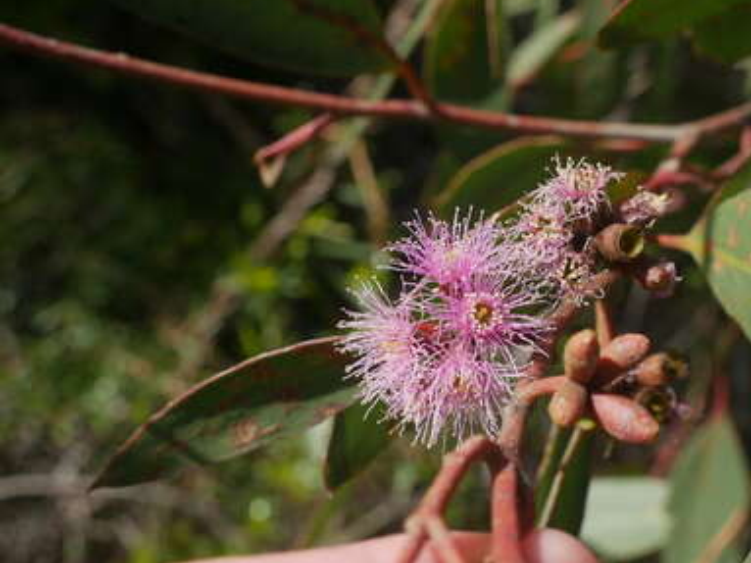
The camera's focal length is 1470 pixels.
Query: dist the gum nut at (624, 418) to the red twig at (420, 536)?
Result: 0.032 m.
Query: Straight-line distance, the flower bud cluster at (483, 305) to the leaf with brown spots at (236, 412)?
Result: 0.039 m.
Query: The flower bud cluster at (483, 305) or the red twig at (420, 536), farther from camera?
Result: The flower bud cluster.
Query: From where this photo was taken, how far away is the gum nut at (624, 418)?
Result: 0.181 m.
